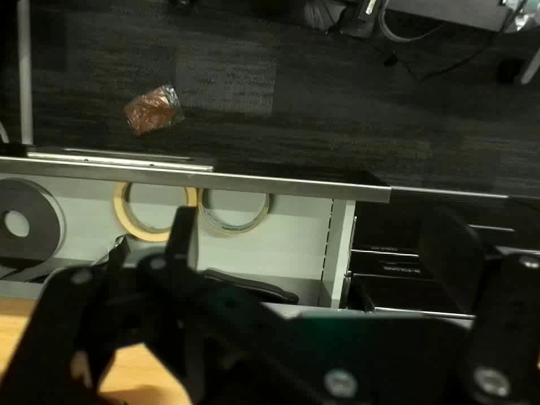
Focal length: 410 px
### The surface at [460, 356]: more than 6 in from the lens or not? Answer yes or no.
No.

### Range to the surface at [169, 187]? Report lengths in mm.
546 mm.

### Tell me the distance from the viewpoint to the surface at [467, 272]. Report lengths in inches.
5.4 in.

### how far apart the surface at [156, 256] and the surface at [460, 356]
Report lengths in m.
0.078 m.

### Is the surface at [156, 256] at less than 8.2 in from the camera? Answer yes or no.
Yes.

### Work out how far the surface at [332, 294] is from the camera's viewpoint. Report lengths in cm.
54.7 cm.

